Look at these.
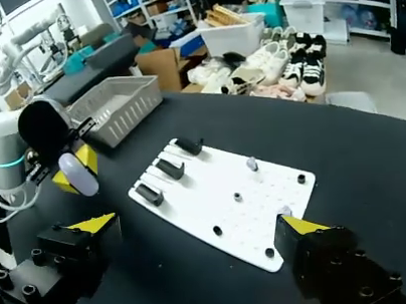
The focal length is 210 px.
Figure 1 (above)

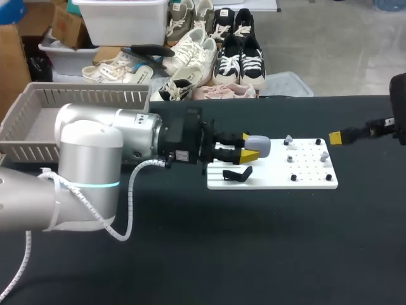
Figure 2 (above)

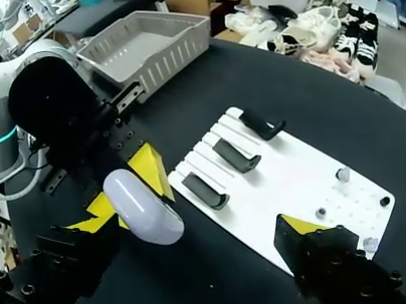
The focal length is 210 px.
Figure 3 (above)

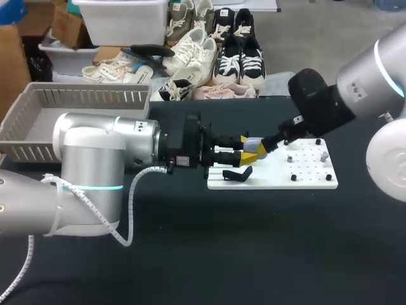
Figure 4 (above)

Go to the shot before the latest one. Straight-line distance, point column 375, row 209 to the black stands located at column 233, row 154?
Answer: 21.2 cm
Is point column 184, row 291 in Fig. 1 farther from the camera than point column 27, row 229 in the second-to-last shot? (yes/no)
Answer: No
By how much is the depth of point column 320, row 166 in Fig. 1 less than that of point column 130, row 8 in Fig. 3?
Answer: 72.1 cm
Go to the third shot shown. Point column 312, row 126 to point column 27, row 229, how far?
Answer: 59.3 cm
